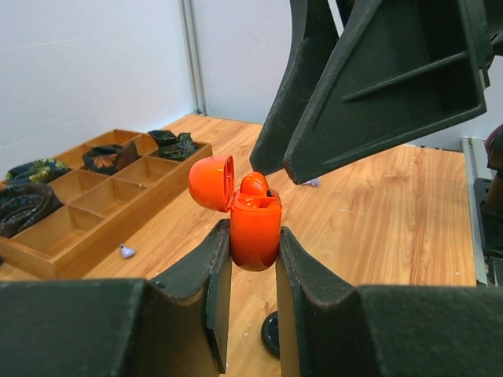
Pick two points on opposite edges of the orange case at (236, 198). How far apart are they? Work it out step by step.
Physical span ≈ 4.6 cm
Opposite edges: (210, 157), (275, 258)
Apparent span = √((275 - 210)² + (258 - 157)²) = 120 px
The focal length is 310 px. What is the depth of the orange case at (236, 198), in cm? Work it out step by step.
Depth = focal length × physical span / apparent span = 310 × 4.6 / 120 = 11.9 cm
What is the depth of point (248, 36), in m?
0.808
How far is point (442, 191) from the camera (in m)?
0.514
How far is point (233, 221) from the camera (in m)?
0.115
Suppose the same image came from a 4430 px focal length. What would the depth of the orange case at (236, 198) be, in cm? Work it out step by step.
Depth = focal length × physical span / apparent span = 4430 × 4.6 / 120 = 169.8 cm
